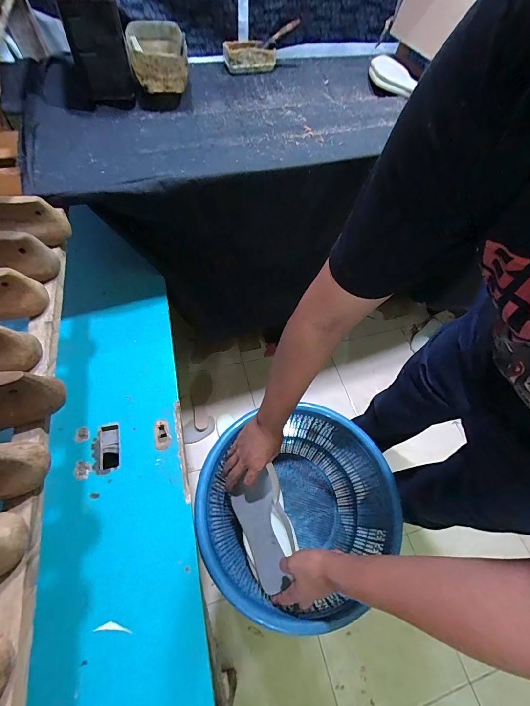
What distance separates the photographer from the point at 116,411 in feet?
2.099

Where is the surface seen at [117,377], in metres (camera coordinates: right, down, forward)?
(-0.318, 0.053, 0.678)

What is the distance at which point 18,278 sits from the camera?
41.1cm

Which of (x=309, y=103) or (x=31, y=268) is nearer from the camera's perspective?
(x=31, y=268)

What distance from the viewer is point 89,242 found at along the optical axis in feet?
2.130

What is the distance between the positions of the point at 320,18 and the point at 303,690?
1.910 m

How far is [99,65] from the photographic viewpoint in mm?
644

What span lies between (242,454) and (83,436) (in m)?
0.308

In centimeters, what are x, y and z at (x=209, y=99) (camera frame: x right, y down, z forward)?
(-13.2, -59.6, 74.6)

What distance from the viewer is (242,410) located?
1.245m

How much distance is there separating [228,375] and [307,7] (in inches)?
47.00

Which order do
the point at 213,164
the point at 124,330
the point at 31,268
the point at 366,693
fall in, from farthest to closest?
the point at 366,693, the point at 124,330, the point at 213,164, the point at 31,268

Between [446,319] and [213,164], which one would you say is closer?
[213,164]

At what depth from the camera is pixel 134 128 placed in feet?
2.164

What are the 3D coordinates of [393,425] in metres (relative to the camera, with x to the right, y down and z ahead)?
(0.329, 0.187, 0.808)

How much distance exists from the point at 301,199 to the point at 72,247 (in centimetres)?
51.2

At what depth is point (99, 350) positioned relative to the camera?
707 mm

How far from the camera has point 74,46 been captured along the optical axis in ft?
2.033

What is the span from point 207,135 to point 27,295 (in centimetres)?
48.6

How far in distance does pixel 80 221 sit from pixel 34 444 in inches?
17.39

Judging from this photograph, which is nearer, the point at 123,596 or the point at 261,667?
the point at 123,596

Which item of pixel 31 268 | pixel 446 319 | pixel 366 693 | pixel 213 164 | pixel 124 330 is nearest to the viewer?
pixel 31 268

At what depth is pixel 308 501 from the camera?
2.513ft
